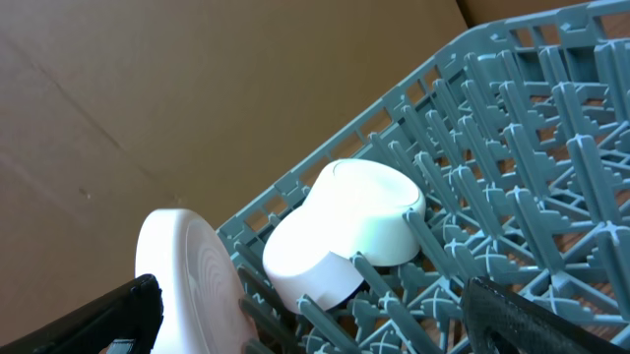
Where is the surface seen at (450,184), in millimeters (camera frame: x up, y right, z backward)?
(-9, 143, -331)

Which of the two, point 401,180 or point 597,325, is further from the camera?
point 401,180

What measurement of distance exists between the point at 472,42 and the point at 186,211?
0.427m

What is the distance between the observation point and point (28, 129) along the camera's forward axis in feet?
1.660

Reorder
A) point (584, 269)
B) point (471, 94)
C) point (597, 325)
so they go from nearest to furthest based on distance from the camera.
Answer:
point (597, 325)
point (584, 269)
point (471, 94)

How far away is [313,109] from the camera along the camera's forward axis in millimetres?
613

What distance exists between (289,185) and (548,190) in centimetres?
28.7

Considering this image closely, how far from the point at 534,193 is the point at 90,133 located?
62.4cm

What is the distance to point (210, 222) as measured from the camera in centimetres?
62.5

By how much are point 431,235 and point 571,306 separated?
9.1 cm

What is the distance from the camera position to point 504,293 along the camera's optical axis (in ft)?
0.256

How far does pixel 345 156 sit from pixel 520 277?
0.854 ft

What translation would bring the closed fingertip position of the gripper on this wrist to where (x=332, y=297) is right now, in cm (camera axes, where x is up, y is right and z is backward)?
(-7.0, 1.7, -17.8)

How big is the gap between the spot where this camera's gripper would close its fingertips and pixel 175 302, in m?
0.132

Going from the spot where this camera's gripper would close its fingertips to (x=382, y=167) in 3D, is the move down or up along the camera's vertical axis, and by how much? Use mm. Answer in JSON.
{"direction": "up", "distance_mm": 43}

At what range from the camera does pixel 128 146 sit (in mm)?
550

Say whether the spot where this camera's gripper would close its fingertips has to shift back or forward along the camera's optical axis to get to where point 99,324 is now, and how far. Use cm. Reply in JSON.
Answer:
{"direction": "back", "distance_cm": 2.7}

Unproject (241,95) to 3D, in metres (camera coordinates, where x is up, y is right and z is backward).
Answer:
(0.143, -0.127, -0.573)

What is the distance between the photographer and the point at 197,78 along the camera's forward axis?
547mm

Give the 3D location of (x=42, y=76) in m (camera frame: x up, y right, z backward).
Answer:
(0.154, -0.419, -0.491)

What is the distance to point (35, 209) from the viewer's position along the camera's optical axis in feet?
1.777

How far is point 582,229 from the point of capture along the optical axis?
23.5cm

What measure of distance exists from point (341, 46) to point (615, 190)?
1.528ft

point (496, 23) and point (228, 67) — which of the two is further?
point (228, 67)

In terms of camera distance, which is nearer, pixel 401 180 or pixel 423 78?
pixel 401 180

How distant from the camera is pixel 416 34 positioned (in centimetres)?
62.2

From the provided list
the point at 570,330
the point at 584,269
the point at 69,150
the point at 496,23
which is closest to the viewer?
the point at 570,330
